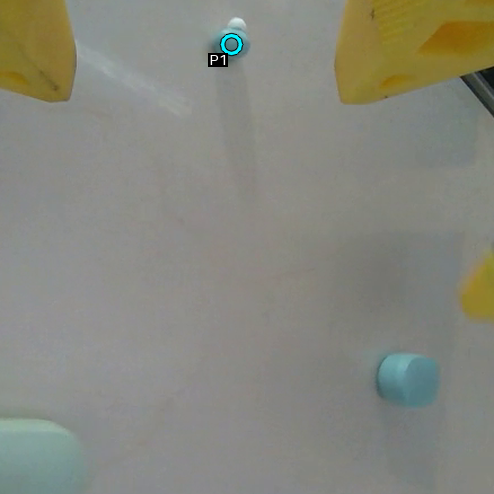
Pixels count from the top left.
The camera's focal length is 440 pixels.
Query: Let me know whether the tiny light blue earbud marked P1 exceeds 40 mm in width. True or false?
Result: false
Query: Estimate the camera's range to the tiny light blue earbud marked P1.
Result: 248 mm
